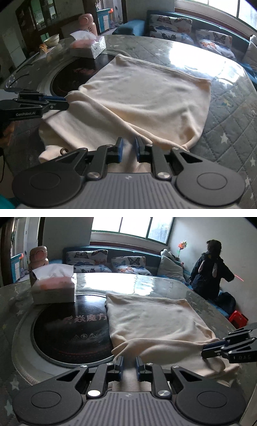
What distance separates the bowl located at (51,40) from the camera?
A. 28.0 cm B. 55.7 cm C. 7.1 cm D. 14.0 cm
B.

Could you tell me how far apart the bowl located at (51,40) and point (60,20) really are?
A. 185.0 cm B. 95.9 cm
A.

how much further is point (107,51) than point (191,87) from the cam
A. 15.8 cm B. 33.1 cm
A.

